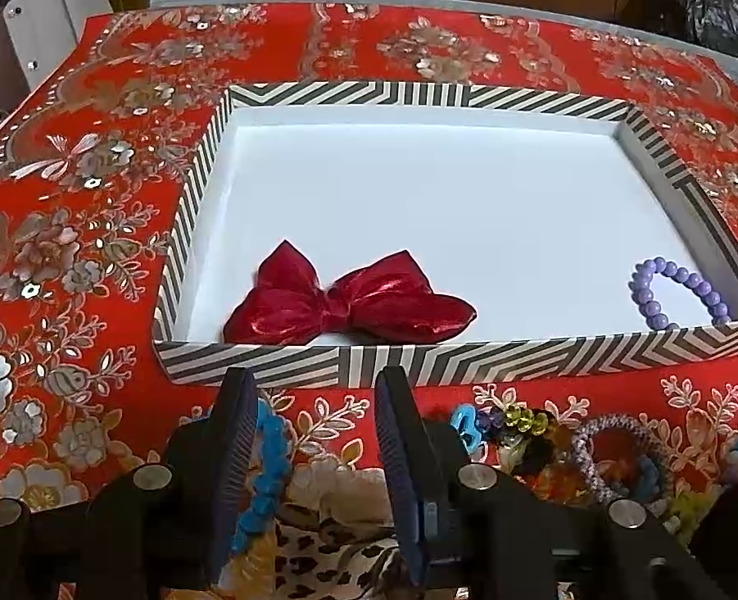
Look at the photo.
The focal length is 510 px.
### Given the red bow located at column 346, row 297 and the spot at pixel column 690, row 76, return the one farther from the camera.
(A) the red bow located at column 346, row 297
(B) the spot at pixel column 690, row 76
B

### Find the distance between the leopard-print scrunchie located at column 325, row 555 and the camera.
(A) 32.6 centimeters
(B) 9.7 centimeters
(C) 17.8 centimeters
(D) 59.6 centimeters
C

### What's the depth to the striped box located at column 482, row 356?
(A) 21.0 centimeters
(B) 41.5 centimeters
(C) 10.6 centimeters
A

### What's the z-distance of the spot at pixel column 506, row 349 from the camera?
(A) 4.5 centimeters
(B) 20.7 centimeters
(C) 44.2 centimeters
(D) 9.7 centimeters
B

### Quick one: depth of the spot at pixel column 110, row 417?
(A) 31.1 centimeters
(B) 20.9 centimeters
B

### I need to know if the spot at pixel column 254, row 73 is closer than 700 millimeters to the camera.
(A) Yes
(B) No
A

